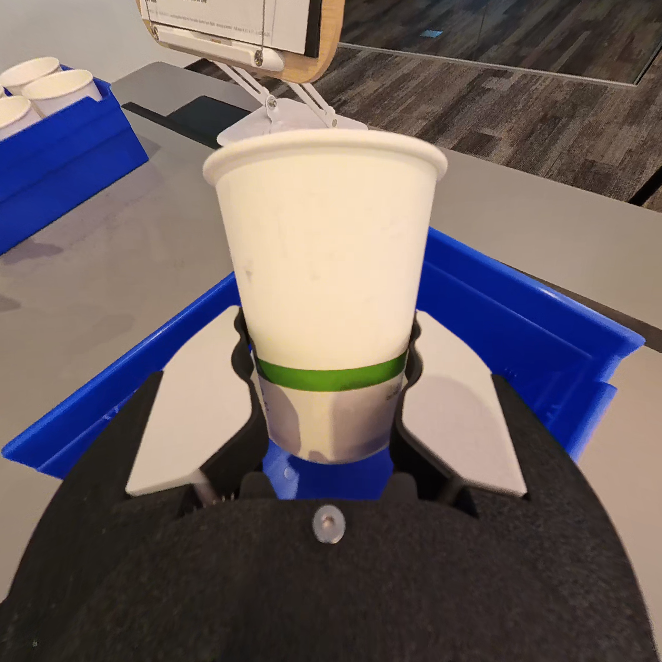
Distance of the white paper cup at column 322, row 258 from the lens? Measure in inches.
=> 3.2 inches.
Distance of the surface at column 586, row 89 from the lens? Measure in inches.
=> 67.0 inches.
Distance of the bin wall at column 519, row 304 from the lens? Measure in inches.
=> 7.0 inches.
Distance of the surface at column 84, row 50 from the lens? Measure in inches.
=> 78.5 inches.
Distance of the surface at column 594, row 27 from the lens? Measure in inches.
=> 82.3 inches.
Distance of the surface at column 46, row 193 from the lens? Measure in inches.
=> 15.6 inches.
